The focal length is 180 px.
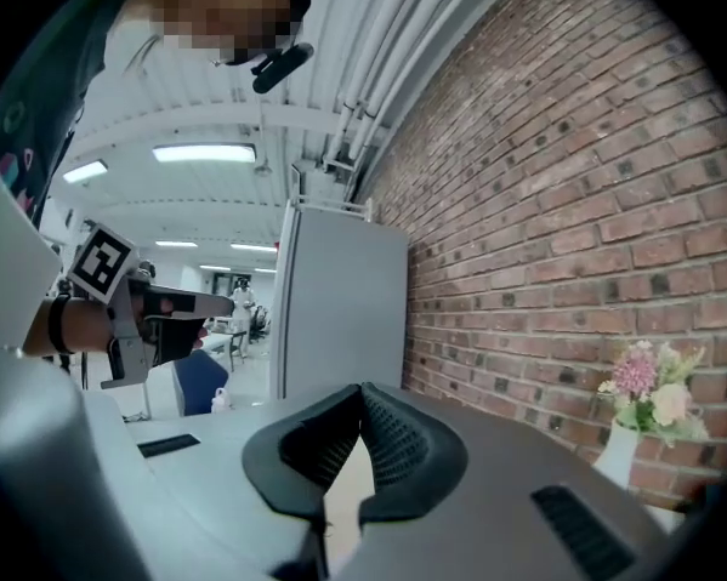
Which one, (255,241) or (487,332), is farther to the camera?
(255,241)

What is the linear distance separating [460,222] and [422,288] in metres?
0.330

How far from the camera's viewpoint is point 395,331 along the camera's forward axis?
2.596ft

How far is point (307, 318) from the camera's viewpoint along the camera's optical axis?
2.184 feet

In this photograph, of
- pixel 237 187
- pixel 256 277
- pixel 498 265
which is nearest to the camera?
pixel 498 265

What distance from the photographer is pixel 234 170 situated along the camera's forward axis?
6.664 feet

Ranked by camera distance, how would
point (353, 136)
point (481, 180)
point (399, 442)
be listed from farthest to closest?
point (353, 136), point (481, 180), point (399, 442)

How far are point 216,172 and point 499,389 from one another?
364.8cm

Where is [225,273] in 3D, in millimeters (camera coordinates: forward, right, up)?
(3627, -3209, 397)

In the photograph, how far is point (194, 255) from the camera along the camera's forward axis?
10.815 ft

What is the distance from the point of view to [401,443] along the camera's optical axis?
66mm

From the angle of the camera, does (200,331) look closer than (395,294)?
Yes

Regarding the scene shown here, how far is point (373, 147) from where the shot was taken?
1.646 metres

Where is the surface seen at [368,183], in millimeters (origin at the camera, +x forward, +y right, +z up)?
(1853, 57, 1182)

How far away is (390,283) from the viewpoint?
0.801 m

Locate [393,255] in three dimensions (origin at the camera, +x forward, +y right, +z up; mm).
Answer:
(821, 139, 161)

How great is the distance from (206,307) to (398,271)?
0.744m

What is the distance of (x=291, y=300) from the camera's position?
650mm

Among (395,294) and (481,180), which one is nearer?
(481,180)

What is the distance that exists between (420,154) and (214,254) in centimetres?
454.6

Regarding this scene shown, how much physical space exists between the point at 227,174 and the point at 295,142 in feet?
4.226

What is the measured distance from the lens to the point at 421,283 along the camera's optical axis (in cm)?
83.9

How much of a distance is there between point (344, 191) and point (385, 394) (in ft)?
8.214
